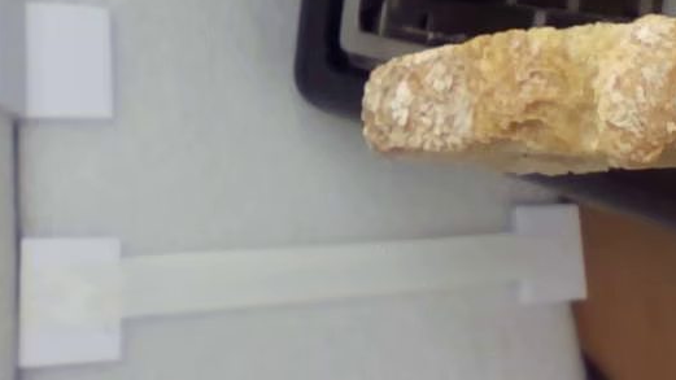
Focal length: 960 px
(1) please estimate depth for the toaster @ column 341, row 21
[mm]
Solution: approx. 566 mm
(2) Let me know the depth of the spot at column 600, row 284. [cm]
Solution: approx. 80.3 cm
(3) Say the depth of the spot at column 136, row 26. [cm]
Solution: approx. 60.8 cm
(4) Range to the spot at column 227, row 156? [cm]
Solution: approx. 63.6 cm
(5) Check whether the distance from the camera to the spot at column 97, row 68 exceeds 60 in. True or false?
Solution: false
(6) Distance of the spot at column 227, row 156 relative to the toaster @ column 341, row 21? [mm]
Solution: approx. 129 mm
